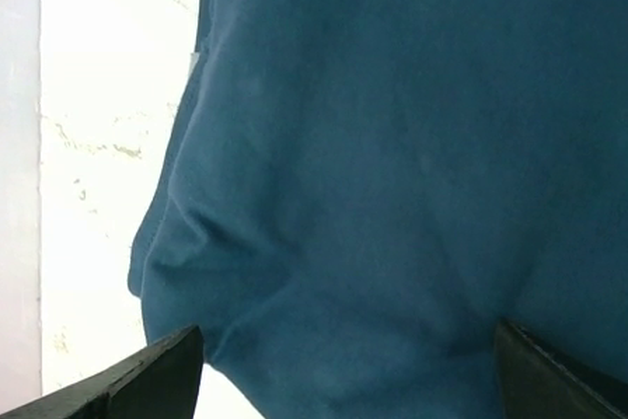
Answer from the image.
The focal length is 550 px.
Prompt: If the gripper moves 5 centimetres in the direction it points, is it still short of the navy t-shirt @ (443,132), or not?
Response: No.

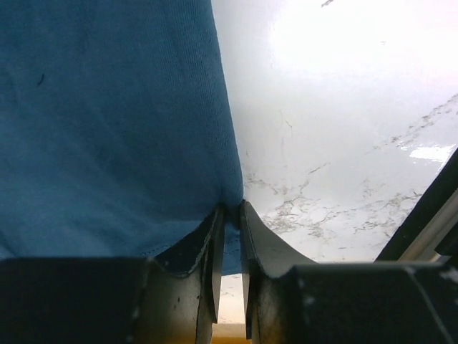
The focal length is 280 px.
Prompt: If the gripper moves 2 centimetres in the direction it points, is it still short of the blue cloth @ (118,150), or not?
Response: No.

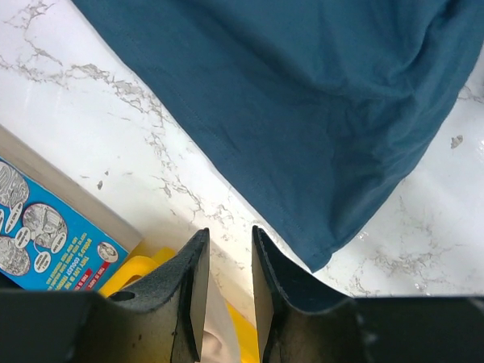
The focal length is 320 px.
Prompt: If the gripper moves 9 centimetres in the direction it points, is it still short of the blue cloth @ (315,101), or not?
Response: Yes.

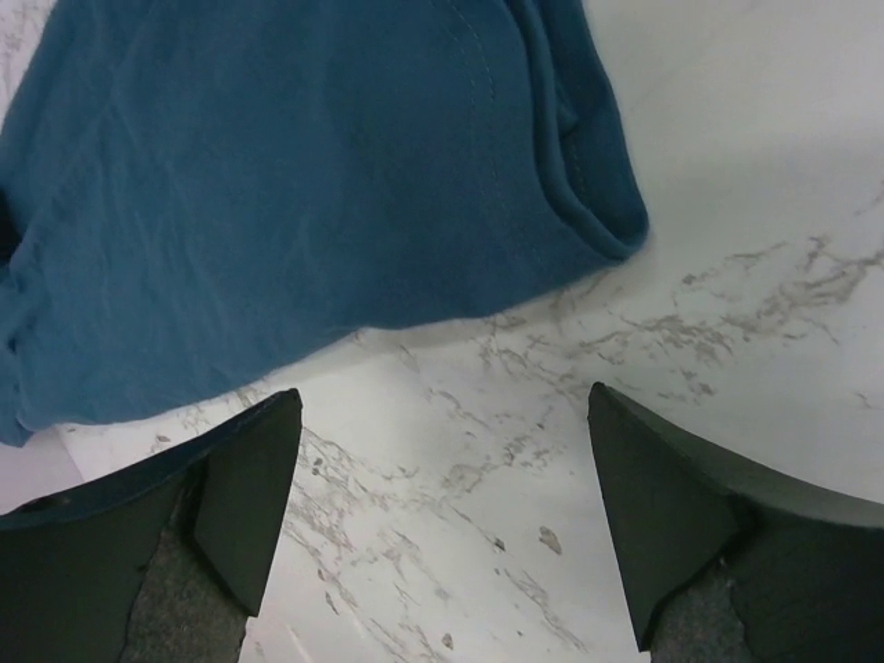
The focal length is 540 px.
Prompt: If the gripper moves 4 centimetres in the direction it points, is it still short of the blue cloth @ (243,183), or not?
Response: Yes.

